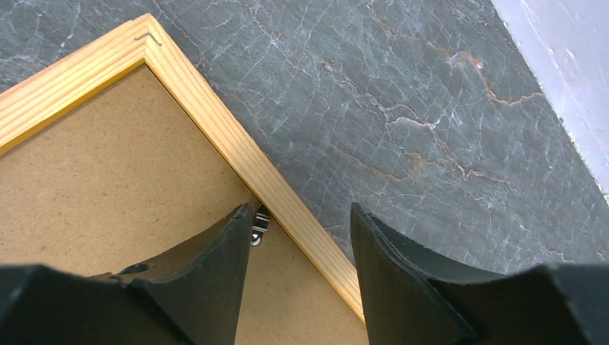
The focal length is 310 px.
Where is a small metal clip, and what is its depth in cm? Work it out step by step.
Location: (263, 215)
Edge pixels: (256, 245), (265, 206)
Apparent span = √((265 - 256)² + (245 - 206)²) = 40 px
Physical span ≈ 2.1 cm
Depth = focal length × physical span / apparent span = 310 × 2.1 / 40 = 16.3 cm
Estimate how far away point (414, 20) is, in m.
0.204
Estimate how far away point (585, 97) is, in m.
0.258
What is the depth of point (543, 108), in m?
0.258
